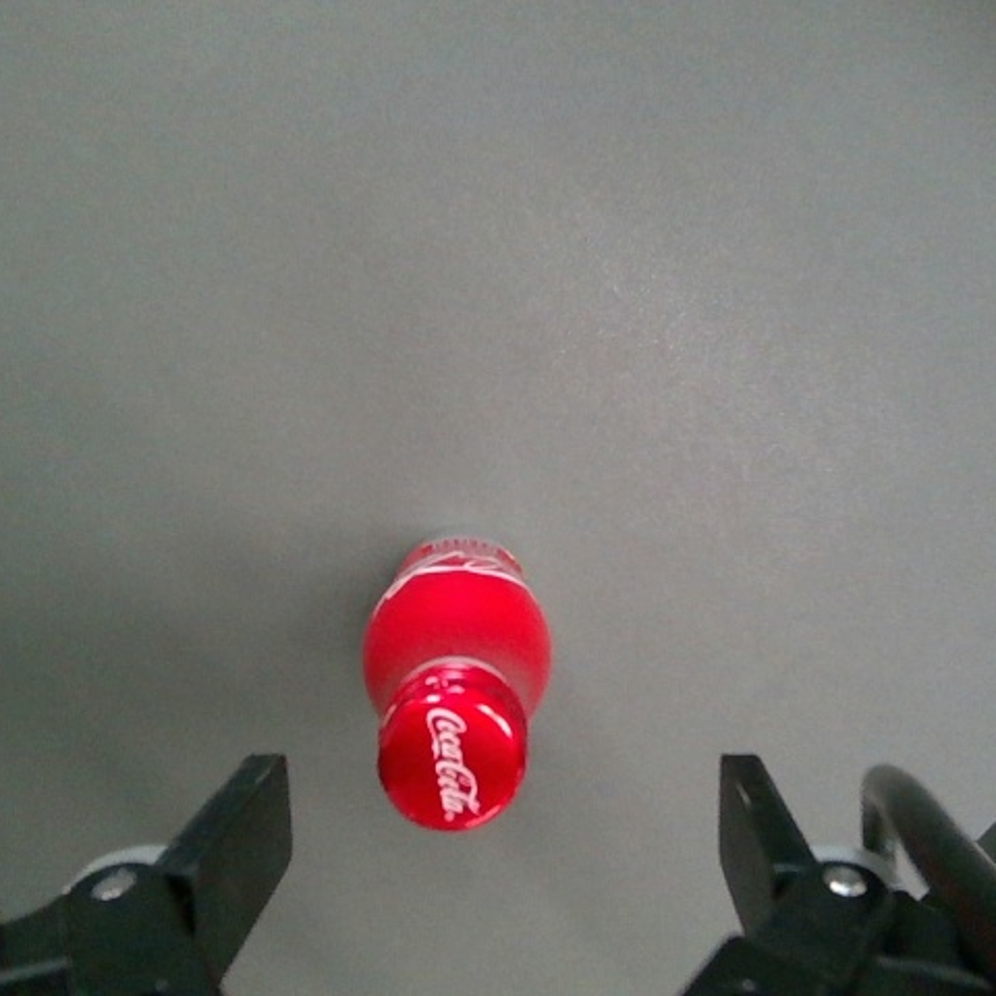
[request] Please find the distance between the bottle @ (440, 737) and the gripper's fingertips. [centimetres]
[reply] 2.7 centimetres
